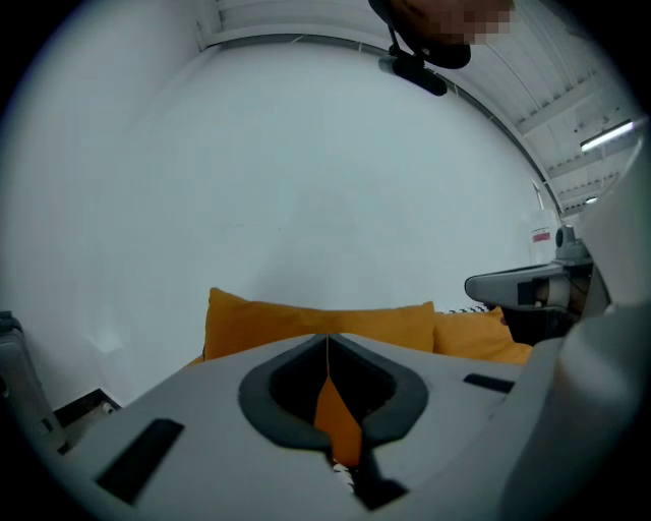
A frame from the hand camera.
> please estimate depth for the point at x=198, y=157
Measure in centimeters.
42.7 centimeters
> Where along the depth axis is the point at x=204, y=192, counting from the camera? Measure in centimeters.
42.5 centimeters
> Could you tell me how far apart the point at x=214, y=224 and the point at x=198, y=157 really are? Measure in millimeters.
319 millimeters
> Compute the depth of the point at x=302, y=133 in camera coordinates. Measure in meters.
0.500 meters
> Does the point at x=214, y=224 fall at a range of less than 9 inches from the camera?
No
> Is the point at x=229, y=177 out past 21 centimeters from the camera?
Yes
